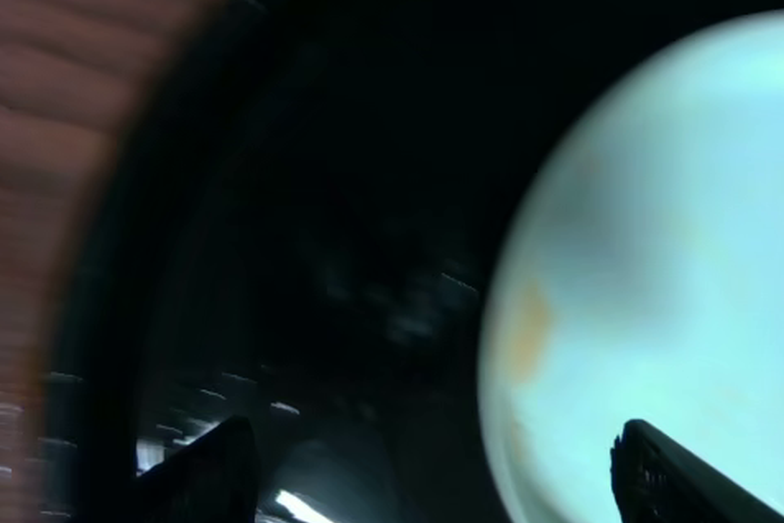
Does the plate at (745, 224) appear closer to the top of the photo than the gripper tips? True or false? True.
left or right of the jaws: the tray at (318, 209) From what I can see, left.
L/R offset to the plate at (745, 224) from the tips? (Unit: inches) Roughly 3.7 inches right for the plate at (745, 224).
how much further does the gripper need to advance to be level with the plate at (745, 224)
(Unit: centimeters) Still 8.0 centimeters.
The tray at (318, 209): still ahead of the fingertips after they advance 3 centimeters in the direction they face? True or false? true
